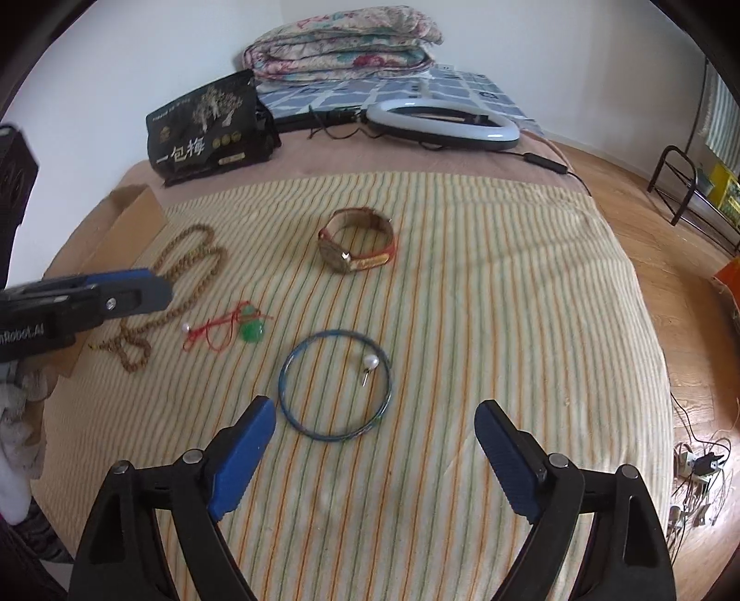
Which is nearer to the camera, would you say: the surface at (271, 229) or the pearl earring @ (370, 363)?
the pearl earring @ (370, 363)
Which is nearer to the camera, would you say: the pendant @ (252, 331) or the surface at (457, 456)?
the surface at (457, 456)
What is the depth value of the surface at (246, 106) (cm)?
28.7 centimeters
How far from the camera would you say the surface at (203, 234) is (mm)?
262 millimeters
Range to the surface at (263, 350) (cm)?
18.3 centimeters
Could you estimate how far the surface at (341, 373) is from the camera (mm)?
171 millimeters
